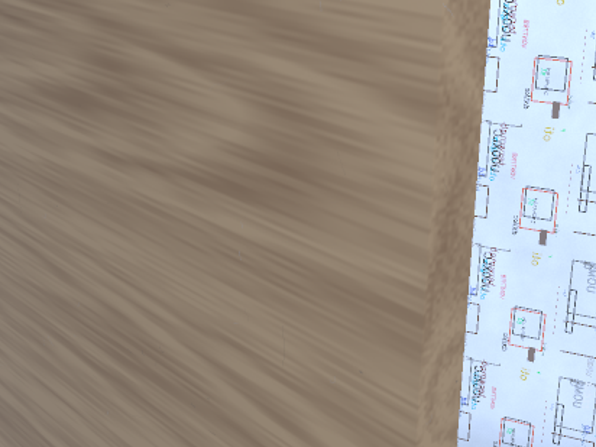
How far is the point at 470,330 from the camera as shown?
59.3 cm

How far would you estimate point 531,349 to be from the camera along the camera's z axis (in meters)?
0.58

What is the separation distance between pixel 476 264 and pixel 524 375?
77 mm

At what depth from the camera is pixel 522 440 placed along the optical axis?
1.983ft

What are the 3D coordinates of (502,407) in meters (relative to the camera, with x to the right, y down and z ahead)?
(0.129, 0.115, 0.602)

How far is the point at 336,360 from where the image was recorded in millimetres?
296

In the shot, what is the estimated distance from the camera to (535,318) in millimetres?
573

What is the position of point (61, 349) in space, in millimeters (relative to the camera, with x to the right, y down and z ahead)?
(-108, 57, 443)

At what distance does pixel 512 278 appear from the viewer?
0.57m

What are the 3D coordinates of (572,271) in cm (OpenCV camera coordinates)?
(16.1, 2.8, 55.3)

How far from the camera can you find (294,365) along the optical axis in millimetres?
313

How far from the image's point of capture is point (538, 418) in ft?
1.95

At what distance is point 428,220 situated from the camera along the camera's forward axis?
25.2 centimetres
